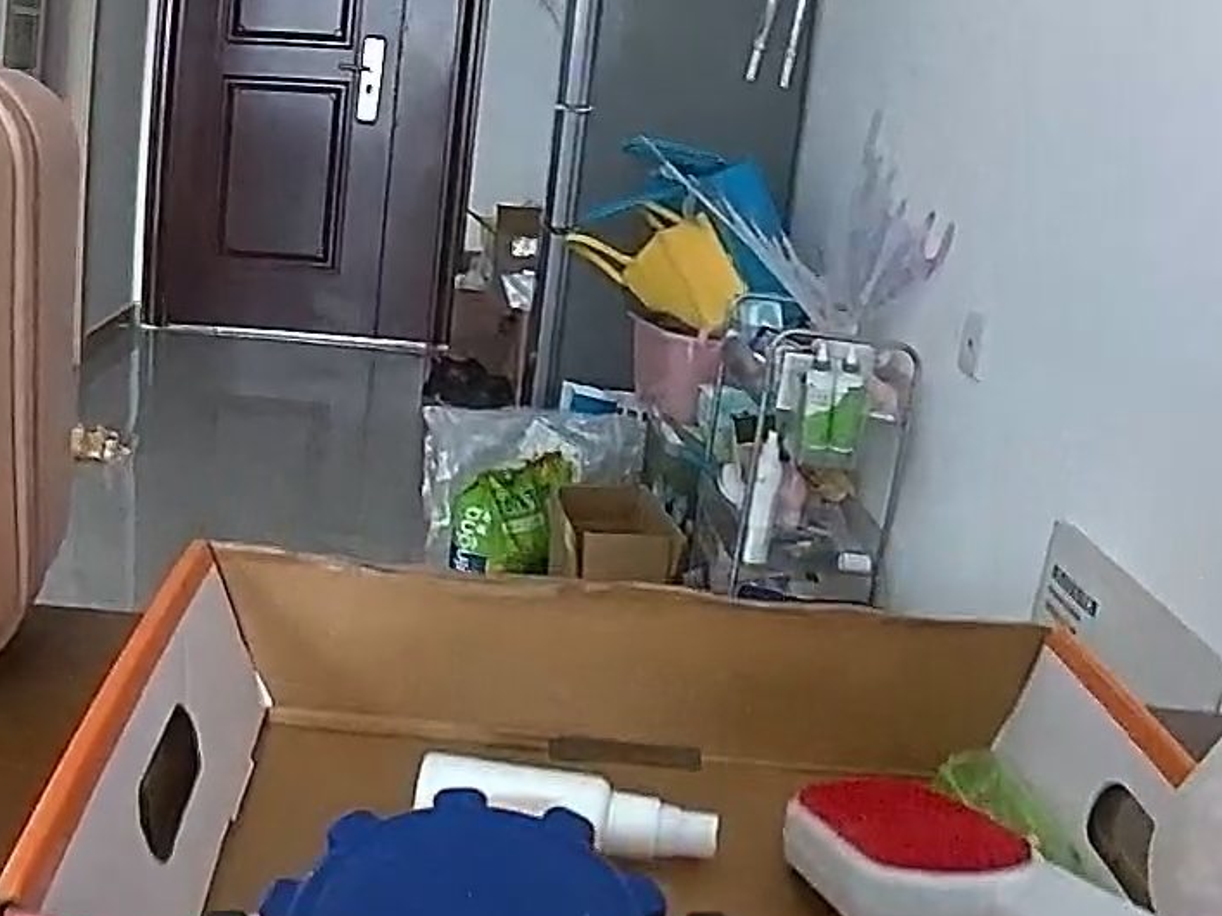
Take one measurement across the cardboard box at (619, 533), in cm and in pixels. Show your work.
Real size ≈ 23.5 cm
Endpoints: (552, 531), (680, 536)
Size in pixels = √((680 - 552)² + (536 - 531)²) = 128 px
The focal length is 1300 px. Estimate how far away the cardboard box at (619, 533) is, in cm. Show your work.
Depth = focal length × real size / size in pixels = 1300 × 23.5 / 128 = 238.7 cm
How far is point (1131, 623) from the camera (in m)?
1.240
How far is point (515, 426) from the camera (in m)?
2.763
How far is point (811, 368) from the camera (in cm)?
186.6
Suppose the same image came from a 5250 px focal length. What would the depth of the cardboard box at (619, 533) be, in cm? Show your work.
Depth = focal length × real size / size in pixels = 5250 × 23.5 / 128 = 963.9 cm
